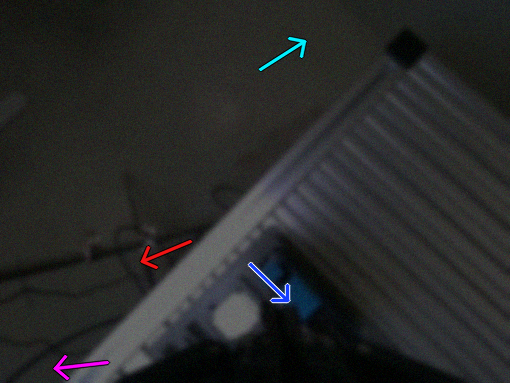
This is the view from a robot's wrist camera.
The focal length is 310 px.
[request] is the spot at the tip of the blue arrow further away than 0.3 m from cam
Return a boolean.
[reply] False
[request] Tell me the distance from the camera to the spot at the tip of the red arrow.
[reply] Approx. 1.21 m.
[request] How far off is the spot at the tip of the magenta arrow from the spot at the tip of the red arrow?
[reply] Approx. 0.52 m.
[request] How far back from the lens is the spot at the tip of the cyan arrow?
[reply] Approx. 1.26 m.
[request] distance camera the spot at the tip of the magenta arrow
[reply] Approx. 1.19 m.
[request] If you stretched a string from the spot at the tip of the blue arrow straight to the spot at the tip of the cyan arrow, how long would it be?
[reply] Approx. 1.27 m.
